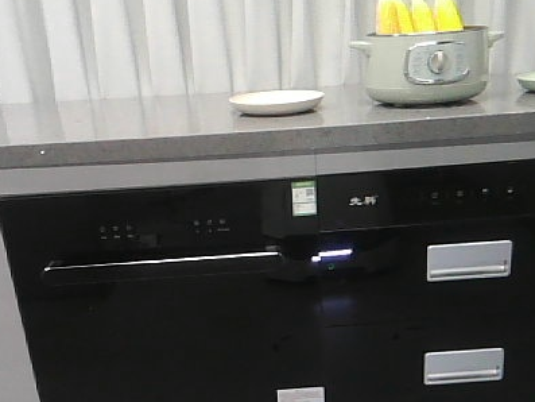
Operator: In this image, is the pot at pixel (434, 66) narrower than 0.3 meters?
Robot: Yes
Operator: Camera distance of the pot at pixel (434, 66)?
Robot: 1.2 meters
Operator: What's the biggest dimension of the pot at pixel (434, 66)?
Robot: 0.2 meters
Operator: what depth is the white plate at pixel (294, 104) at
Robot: 1.3 meters
